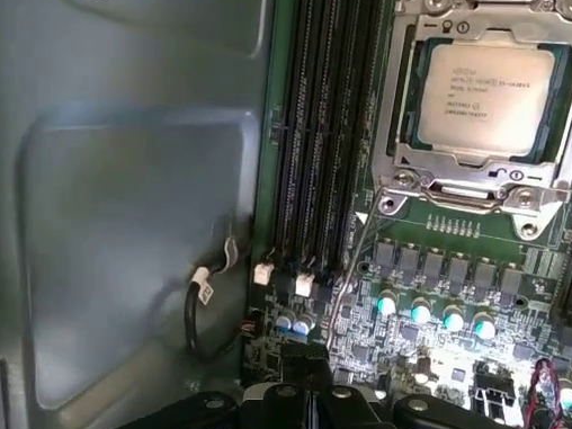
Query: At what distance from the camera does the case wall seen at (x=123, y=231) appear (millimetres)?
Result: Around 136 millimetres.
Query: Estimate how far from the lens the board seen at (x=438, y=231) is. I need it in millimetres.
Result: Depth: 193 millimetres.
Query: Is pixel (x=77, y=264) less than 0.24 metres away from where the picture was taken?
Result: Yes.
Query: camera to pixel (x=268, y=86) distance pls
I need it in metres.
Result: 0.204 metres.
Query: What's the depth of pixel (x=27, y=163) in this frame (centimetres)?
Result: Roughly 9.6 centimetres.
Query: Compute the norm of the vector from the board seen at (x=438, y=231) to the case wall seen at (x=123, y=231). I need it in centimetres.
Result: It's about 12.9 centimetres.
